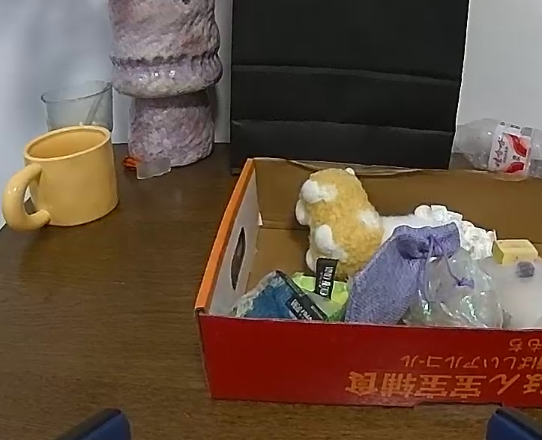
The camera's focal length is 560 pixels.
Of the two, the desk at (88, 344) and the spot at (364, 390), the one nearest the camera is the spot at (364, 390).
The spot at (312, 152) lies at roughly 63 centimetres from the camera.
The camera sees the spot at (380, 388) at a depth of 32 centimetres.
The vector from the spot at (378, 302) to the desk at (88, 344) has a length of 22 centimetres.
